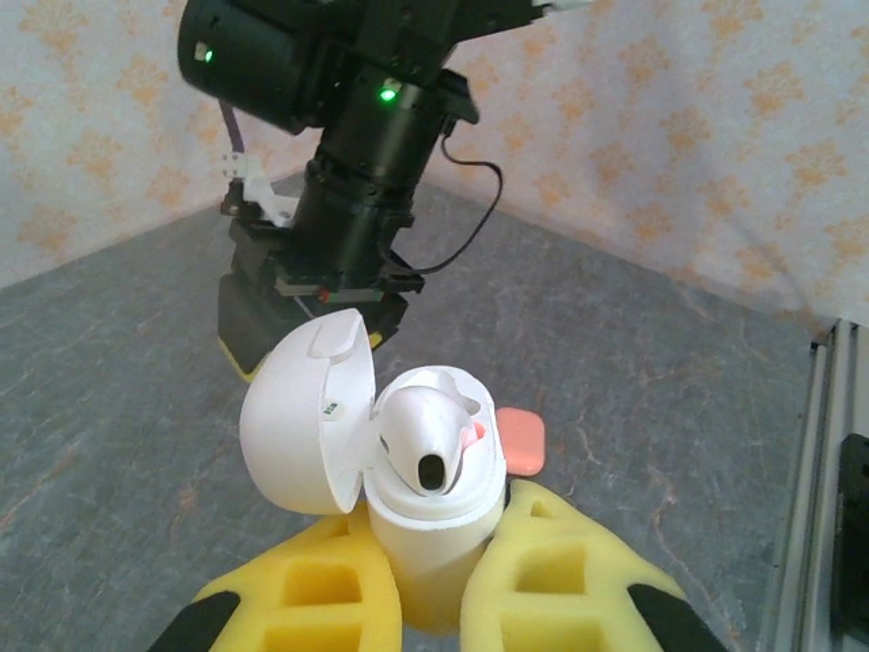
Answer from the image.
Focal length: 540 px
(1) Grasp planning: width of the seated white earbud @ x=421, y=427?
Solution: Something like 1.3 centimetres.
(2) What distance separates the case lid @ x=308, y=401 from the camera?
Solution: About 6.8 centimetres.
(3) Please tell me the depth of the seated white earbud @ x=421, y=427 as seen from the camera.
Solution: Around 6.9 centimetres.
